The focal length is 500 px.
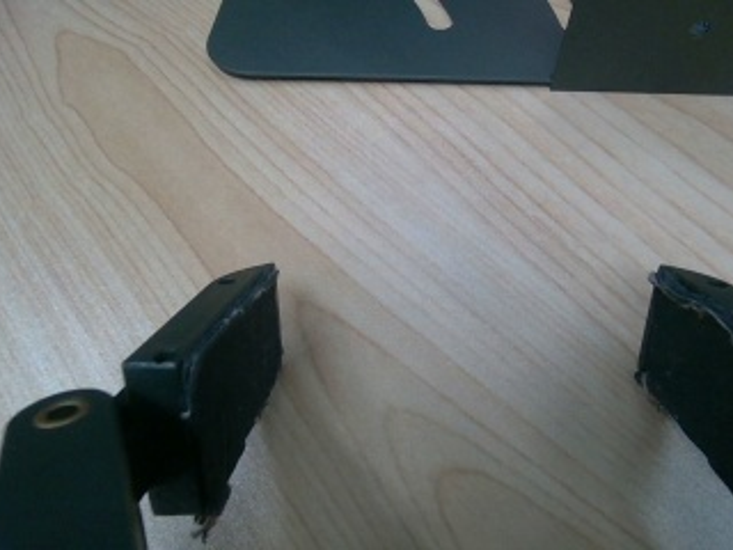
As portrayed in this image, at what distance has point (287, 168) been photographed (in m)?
0.13

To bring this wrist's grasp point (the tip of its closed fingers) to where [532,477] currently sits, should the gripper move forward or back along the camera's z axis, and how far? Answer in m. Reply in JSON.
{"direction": "back", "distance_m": 0.021}

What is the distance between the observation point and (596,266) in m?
0.11

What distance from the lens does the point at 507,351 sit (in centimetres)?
10.2

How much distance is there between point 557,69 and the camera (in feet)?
0.43

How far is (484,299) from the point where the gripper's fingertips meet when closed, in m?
0.008

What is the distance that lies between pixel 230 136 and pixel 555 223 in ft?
0.29

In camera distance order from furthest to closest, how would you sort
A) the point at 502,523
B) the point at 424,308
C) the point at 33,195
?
the point at 33,195 > the point at 424,308 > the point at 502,523

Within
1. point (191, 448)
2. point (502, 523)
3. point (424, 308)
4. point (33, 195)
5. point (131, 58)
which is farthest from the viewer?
point (131, 58)

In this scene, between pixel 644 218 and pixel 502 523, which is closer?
pixel 502 523

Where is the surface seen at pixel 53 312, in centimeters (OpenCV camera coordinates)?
(-6.9, 0.8, 11.7)

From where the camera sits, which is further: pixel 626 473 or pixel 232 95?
pixel 232 95

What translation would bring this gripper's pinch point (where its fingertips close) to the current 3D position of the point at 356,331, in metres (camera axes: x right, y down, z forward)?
(-0.021, 0.006, -0.003)

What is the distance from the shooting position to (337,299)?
0.11 m

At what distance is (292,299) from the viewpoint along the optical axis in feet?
0.37

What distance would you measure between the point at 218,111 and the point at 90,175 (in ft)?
0.12

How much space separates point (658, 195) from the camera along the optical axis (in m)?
0.12

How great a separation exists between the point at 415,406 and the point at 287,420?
2.6 cm

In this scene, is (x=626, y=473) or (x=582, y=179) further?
(x=582, y=179)

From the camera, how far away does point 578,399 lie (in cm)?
9.6

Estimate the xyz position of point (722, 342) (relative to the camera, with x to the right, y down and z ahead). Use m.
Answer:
(0.049, 0.009, 0.063)

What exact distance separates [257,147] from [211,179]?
0.01 metres

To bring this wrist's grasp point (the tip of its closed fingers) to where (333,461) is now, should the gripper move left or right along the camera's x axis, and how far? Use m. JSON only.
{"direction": "left", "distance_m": 0.025}

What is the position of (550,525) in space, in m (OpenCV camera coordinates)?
(0.033, 0.045, 0.086)

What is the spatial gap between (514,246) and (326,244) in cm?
4.4

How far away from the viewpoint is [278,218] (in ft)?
0.41

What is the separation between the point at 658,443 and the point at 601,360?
0.061ft
